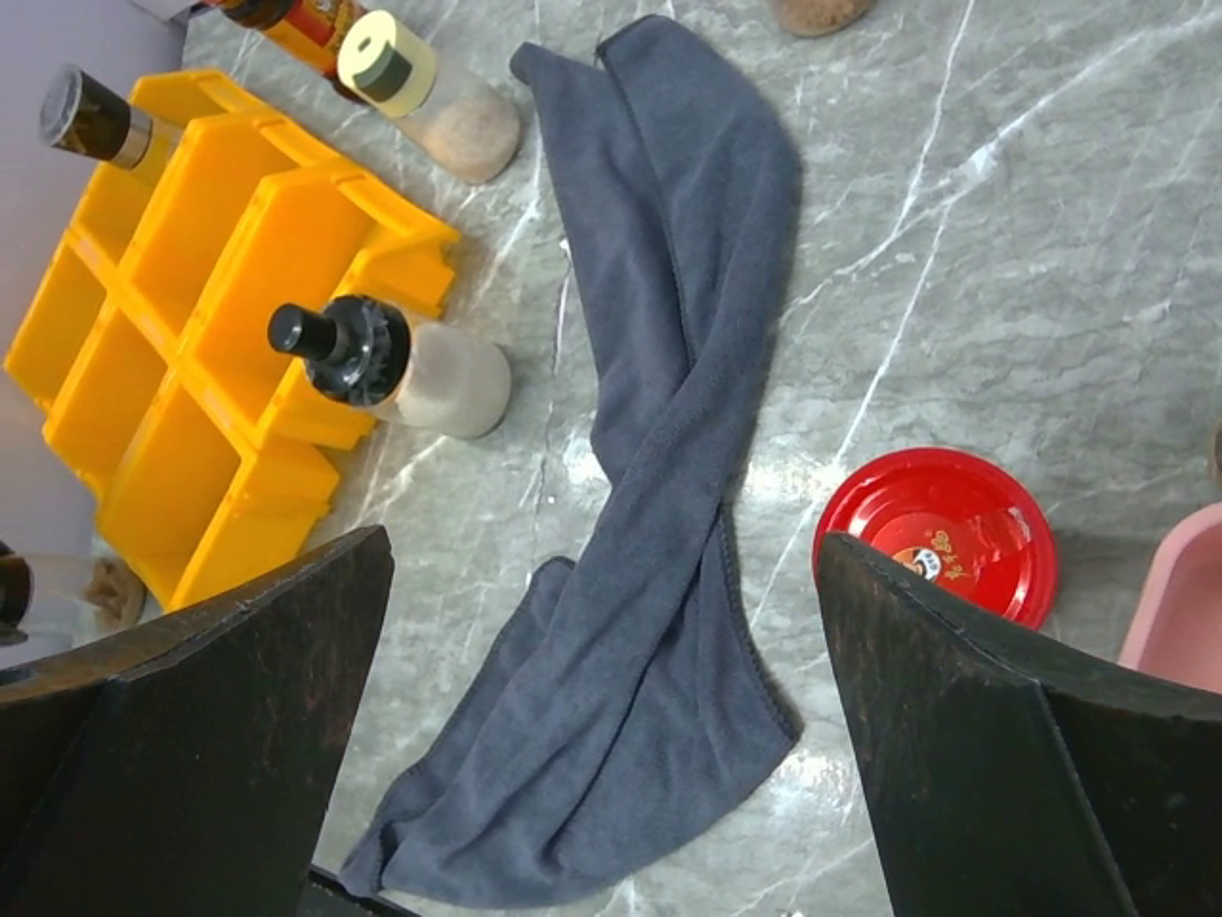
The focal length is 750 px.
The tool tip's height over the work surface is 236 mm.
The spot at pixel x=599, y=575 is 27 mm above the work surface.
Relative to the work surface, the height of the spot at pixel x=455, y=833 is 18 mm.
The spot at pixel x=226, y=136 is 62 mm above the work surface.
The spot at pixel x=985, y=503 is 135 mm above the work surface.
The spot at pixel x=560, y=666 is 23 mm above the work surface.
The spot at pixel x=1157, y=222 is 0 mm above the work surface.
